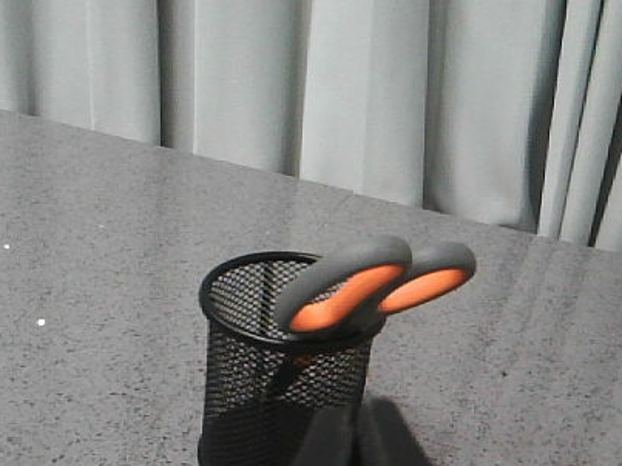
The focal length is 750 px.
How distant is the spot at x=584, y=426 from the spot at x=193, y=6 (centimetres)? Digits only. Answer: 52.7
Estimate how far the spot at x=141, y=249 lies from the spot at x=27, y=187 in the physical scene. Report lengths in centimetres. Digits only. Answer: 14.8
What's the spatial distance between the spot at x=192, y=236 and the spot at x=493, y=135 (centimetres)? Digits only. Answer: 31.3
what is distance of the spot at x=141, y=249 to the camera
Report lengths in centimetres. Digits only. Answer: 59.5
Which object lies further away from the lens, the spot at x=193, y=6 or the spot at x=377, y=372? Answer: spot at x=193, y=6
